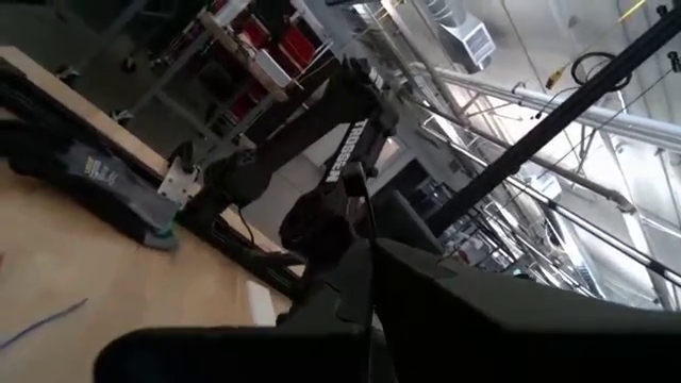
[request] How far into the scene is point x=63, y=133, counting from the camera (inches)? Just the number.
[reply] 17.7
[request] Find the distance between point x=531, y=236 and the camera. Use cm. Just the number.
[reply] 465.7
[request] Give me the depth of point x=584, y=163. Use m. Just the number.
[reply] 3.803
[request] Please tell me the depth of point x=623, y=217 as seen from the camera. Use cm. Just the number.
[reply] 370.8
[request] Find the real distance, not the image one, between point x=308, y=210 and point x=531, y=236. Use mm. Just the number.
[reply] 5049
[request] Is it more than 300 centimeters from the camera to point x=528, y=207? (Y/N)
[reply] Y
